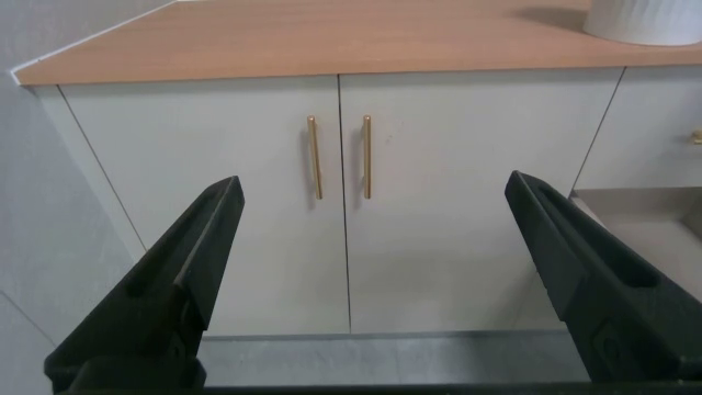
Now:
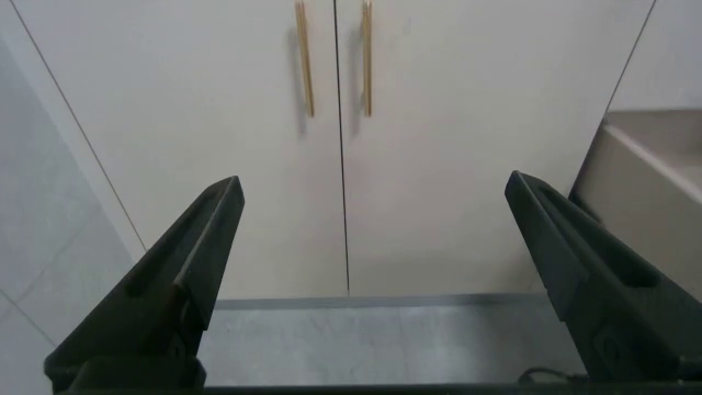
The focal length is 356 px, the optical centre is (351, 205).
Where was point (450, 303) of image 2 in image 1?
[443, 335]
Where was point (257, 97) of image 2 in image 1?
[272, 180]
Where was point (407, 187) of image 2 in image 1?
[402, 247]
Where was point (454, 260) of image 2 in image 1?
[445, 303]
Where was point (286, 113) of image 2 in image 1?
[297, 192]
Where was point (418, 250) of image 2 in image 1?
[412, 296]
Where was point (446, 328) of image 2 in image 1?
[439, 360]
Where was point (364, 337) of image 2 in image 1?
[364, 368]
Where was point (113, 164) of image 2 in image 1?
[145, 229]
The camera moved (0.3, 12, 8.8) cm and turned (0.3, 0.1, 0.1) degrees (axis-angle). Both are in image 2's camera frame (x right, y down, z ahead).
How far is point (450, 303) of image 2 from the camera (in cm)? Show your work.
Match in image 1: (443, 335)
Lens distortion: small
Corrected for the turn = (443, 335) rotated by (-0.3, -0.1, -0.1) degrees = (443, 337)
Parallax in y = 337 - 303 = 34 px
Pixels from centre = 337 - 205 = 132 px
Depth = (focal length * move down - pixels from centre * move ahead) / parallax = (356 * 12 - 132 * 8.8) / 34 = (4272 - 1161.6) / 34 = 3110.4 / 34 = 91.5 cm
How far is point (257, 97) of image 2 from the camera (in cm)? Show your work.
Match in image 1: (272, 180)
Lens distortion: small
Corrected for the turn = (272, 180) rotated by (-0.3, -0.1, -0.1) degrees = (271, 182)
Parallax in y = 182 - 97 = 85 px
Pixels from centre = 182 - 205 = -23 px
Depth = (focal length * move down - pixels from centre * move ahead) / parallax = (356 * 12 - (-23) * 8.8) / 85 = (4272 - (-202.4)) / 85 = 4474.4 / 85 = 52.6 cm
